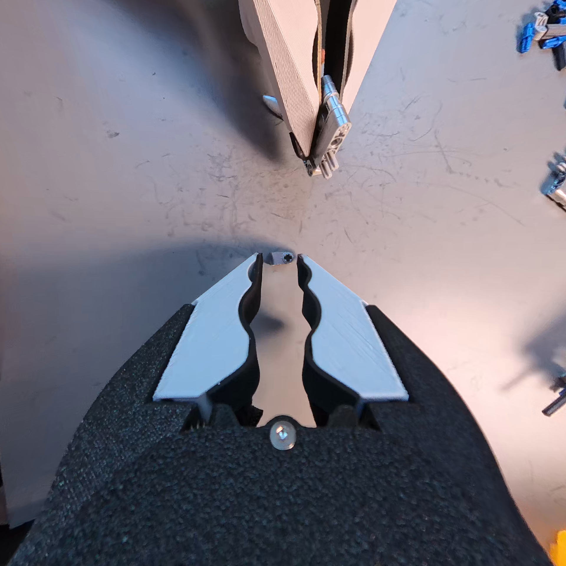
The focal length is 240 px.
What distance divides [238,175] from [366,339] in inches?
5.04

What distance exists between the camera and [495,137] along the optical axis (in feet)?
0.548

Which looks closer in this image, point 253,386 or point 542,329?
point 253,386

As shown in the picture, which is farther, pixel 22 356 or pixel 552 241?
pixel 552 241

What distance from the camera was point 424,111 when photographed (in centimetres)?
16.2

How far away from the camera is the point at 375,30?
3.91 inches

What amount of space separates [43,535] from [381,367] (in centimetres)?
8.0

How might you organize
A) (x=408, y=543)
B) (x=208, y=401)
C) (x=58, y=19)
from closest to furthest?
1. (x=408, y=543)
2. (x=208, y=401)
3. (x=58, y=19)

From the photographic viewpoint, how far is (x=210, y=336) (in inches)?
3.20

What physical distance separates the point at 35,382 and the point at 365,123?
0.881 ft

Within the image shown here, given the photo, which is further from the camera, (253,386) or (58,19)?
(58,19)

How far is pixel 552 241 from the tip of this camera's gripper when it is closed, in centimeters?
19.8

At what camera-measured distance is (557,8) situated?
0.160 meters

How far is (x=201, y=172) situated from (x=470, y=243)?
0.624 ft

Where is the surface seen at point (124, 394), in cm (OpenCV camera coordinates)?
(-4.2, 3.0, 6.3)

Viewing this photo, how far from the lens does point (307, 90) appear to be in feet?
0.332

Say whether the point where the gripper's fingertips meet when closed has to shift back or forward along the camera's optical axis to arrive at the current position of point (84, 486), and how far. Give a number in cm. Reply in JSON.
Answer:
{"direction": "back", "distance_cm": 10.5}

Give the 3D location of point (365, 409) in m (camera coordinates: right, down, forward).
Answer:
(0.022, 0.033, 0.062)

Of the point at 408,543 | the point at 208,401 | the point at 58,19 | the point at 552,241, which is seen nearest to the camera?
the point at 408,543

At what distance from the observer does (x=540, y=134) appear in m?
0.169

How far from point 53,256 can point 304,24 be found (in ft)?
0.584

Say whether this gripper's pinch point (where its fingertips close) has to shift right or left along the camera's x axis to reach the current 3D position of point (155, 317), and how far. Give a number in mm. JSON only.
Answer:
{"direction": "left", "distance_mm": 82}

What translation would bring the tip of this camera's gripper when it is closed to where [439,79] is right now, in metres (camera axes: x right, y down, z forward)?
(0.107, -0.125, 0.010)

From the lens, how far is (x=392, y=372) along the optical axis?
70 mm

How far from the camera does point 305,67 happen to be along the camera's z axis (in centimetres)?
9.6

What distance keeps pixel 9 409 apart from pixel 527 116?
1.294 feet

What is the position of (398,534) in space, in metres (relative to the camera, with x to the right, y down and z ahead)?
(0.019, 0.042, 0.039)
